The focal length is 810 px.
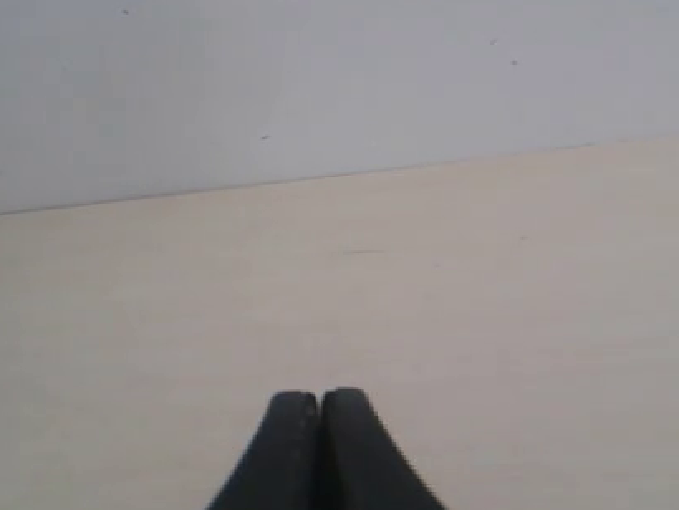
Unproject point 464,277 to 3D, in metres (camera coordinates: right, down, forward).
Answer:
(0.077, 0.014, 0.509)

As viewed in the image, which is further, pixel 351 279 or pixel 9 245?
pixel 9 245

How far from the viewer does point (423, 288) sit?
0.504 m

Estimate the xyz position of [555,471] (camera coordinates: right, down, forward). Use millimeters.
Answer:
(92, 92, 358)

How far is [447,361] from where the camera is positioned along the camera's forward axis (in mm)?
433

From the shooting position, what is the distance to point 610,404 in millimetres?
390

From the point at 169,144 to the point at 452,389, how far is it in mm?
364

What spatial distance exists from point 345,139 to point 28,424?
34.6cm

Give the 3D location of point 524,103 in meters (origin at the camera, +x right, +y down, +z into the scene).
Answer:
(0.147, -0.121, 0.653)

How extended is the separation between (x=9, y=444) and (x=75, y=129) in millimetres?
323

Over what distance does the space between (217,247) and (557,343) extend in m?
0.261

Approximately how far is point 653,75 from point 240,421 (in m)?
0.434

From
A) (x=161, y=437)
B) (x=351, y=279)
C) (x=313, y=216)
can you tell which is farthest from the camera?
(x=313, y=216)

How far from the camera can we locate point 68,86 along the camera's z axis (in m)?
0.649

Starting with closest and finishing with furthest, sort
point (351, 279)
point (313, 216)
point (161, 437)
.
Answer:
point (161, 437)
point (351, 279)
point (313, 216)

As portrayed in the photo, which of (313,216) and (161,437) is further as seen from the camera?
(313,216)

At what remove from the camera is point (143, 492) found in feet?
1.232

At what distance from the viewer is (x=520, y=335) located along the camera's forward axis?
0.446 meters

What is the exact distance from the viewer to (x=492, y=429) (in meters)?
0.383

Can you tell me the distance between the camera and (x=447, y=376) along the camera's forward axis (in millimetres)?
422

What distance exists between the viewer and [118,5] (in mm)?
620

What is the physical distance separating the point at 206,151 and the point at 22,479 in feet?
1.138

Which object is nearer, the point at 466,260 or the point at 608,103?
the point at 466,260
